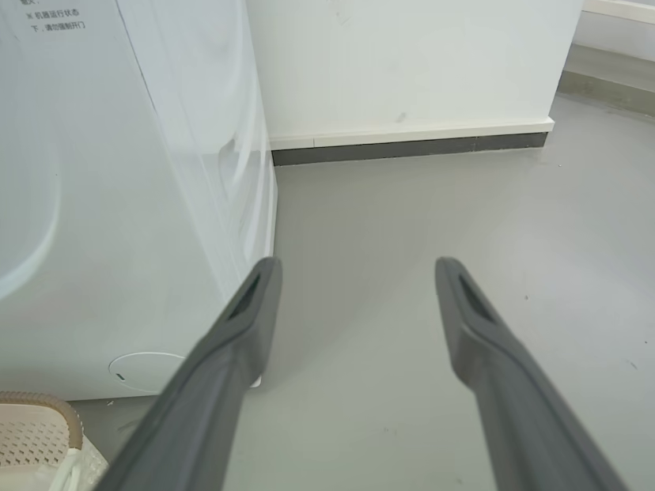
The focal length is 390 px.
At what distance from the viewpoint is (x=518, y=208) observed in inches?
31.88

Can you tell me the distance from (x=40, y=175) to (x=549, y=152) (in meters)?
1.030

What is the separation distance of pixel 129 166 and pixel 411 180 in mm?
710

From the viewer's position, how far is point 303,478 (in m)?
0.475

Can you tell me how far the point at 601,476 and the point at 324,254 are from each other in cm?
69.6

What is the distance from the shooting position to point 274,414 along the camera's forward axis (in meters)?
0.535

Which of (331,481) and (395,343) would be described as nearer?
(331,481)

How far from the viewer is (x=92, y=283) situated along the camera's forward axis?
36.9 centimetres

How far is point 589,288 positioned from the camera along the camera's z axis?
64.8 centimetres

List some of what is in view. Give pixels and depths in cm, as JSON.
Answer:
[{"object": "dark skirting", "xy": [409, 148], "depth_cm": 94.8}]

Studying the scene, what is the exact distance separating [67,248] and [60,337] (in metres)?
0.146

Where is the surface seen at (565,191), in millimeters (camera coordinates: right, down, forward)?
(531, -122, 839)

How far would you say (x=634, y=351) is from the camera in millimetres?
557

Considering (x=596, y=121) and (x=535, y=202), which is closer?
(x=535, y=202)

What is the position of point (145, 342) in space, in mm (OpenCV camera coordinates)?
(-202, 108, 443)

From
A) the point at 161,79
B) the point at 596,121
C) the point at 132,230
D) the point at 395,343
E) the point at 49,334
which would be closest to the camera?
the point at 161,79

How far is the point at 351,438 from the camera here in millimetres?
504

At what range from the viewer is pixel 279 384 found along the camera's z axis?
565 millimetres
